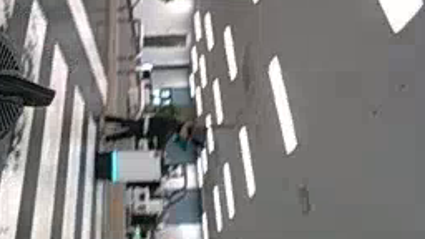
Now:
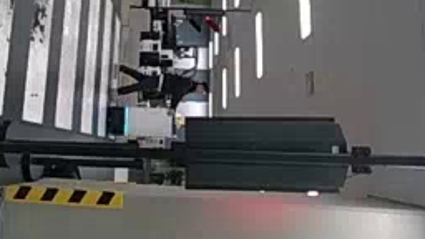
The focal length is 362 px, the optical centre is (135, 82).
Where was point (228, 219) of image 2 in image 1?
out of view
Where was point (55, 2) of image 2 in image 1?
[33, 129]
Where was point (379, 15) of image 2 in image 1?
[359, 127]
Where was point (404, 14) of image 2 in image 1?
[383, 125]
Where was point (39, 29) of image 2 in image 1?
[13, 155]
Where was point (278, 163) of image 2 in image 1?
out of view
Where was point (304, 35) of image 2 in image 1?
[289, 149]
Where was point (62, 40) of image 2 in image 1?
[39, 167]
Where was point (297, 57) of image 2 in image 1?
[287, 171]
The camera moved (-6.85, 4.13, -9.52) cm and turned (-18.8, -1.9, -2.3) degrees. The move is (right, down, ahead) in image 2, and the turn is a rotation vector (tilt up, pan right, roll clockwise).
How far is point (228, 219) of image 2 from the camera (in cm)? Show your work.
Match in image 1: out of view, so can't triangulate
Estimated depth ~ 223.0 cm
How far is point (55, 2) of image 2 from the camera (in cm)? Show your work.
Match in image 1: (33, 129)
Lens distortion: small
Corrected for the turn = (33, 129) rotated by (18.8, 1.9, 2.3) degrees = (45, 5)
Disparity in x = 45 - 55 = -10 px
Pixels from centre = 45 - 135 = -90 px
Depth = (focal length * move right - pixels from centre * move ahead) / disparity = (362 * (-6.85) - (-90) * (-9.52)) / (-10) = (-2479.7 - 856.8) / (-10) = -3336.5 / (-10) = 333.6 cm
